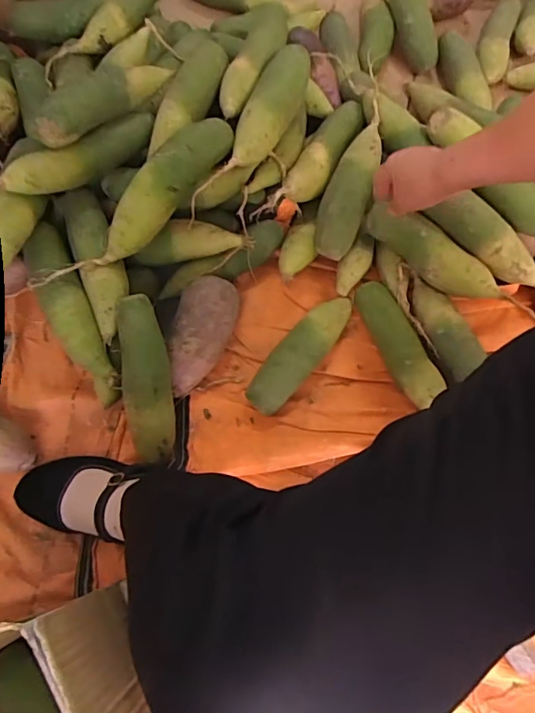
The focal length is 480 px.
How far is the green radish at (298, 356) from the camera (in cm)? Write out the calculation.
Endpoints: (347, 298), (253, 407)
Real span ~ 19.1 cm
Span in pixels = sqrt((347 - 253)**2 + (407 - 298)**2) = 144 px
Distance from the camera = focal length * real span / span in pixels = 480 * 19.1 / 144 = 63.7 cm
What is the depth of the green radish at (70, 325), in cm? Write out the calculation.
Endpoints: (34, 228), (108, 407)
Real span ~ 24.2 cm
Span in pixels = sqrt((108 - 34)**2 + (407 - 228)**2) = 194 px
Distance from the camera = focal length * real span / span in pixels = 480 * 24.2 / 194 = 59.9 cm
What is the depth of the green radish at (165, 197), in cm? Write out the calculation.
Endpoints: (223, 120), (100, 261)
Real span ~ 22.8 cm
Span in pixels = sqrt((223 - 100)**2 + (261 - 120)**2) = 187 px
Distance from the camera = focal length * real span / span in pixels = 480 * 22.8 / 187 = 58.5 cm
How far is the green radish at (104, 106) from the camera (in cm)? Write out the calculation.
Endpoints: (39, 139), (171, 69)
Real span ~ 18.5 cm
Span in pixels = sqrt((171 - 39)**2 + (139 - 69)**2) = 149 px
Distance from the camera = focal length * real span / span in pixels = 480 * 18.5 / 149 = 59.6 cm
